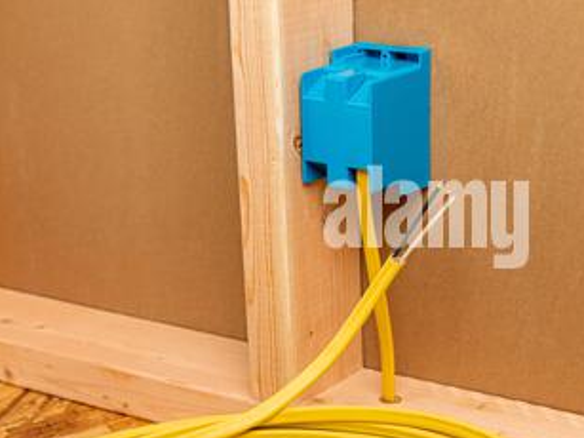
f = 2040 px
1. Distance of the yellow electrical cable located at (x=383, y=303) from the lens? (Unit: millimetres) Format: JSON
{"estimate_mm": 1526}
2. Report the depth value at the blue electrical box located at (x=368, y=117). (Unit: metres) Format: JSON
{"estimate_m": 1.445}
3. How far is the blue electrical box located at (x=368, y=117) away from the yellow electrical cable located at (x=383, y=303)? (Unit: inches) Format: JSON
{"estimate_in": 6.2}
